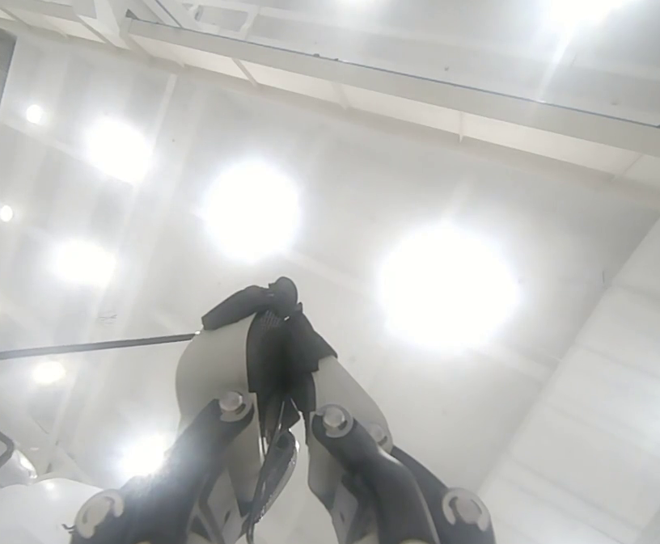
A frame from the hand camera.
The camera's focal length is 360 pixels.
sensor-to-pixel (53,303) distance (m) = 4.65
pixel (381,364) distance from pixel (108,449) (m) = 3.80
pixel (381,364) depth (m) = 4.27
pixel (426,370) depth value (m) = 4.20
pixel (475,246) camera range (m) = 4.15
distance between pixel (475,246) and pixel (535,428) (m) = 2.02
